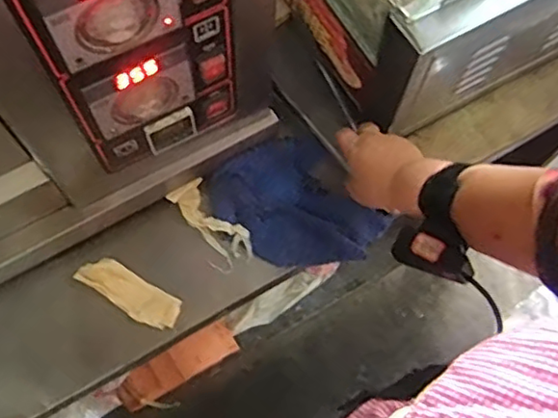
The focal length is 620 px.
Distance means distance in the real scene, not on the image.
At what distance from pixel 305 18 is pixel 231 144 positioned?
0.665 feet

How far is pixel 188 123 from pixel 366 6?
0.724 ft

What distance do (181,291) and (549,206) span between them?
0.414 meters

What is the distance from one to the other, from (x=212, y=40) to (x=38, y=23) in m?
0.161

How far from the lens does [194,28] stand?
0.497m

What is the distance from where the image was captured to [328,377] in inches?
54.49

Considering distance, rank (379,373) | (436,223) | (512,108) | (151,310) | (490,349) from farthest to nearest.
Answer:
(379,373)
(512,108)
(151,310)
(436,223)
(490,349)

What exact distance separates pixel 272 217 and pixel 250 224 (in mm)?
27

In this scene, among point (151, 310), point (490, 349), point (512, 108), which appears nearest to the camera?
point (490, 349)

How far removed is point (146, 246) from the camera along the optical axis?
0.721 metres

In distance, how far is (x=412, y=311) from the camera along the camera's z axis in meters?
1.408

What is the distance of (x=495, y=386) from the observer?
0.314m

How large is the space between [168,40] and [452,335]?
3.631ft

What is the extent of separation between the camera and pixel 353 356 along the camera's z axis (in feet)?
4.556

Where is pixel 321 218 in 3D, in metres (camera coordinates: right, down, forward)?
(0.049, 0.011, 0.730)

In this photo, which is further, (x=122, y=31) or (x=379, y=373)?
(x=379, y=373)

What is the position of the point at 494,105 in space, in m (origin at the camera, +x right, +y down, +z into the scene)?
(0.270, -0.130, 0.792)

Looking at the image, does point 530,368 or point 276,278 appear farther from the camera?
point 276,278

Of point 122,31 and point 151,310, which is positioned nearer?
point 122,31

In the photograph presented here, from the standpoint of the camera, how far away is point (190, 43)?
506mm

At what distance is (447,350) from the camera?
1.391 meters

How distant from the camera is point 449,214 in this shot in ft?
1.841

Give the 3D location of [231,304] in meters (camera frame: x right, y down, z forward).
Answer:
(-0.055, 0.110, 0.716)
